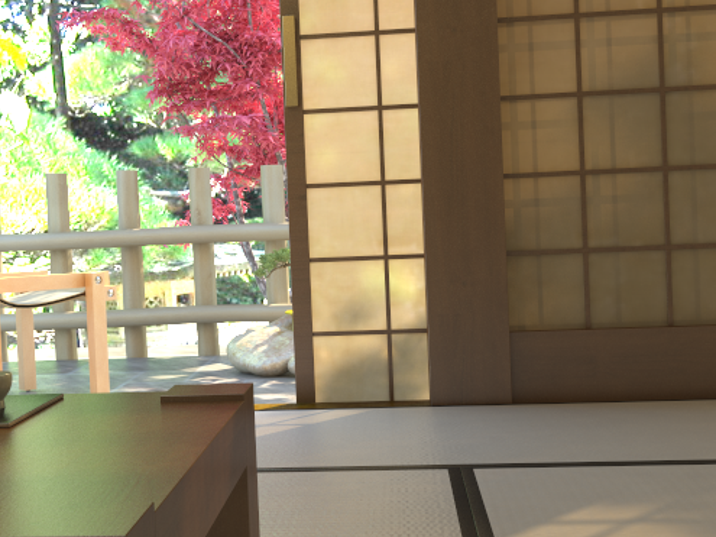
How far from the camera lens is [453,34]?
4.09m

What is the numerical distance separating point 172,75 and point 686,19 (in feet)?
12.7

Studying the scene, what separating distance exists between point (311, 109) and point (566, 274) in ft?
3.26

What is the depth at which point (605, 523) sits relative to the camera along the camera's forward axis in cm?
254

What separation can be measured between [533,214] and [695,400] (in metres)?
0.76

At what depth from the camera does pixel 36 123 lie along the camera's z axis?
401 inches

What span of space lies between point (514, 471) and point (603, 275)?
4.25ft

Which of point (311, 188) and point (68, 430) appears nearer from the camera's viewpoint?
point (68, 430)

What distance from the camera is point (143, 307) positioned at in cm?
701

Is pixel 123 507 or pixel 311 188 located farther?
pixel 311 188

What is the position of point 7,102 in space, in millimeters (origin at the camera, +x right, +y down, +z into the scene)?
(-2816, -1341, 10108)

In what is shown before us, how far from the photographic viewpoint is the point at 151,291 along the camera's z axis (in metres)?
10.4

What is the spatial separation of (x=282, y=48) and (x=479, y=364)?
4.04ft

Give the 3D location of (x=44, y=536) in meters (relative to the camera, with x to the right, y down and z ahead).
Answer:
(-0.27, 0.23, 1.08)

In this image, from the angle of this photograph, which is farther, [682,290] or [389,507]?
[682,290]

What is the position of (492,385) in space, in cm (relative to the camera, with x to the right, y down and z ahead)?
(42, 37, 413)

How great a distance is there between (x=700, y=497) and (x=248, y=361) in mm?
3429

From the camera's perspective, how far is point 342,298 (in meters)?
4.34

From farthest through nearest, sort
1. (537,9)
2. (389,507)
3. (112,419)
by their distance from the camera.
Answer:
(537,9) > (389,507) > (112,419)

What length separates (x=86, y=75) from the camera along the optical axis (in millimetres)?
10266

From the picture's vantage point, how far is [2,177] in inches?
398

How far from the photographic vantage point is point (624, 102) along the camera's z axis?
4180 mm

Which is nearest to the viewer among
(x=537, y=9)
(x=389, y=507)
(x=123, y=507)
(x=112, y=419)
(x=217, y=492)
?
(x=123, y=507)
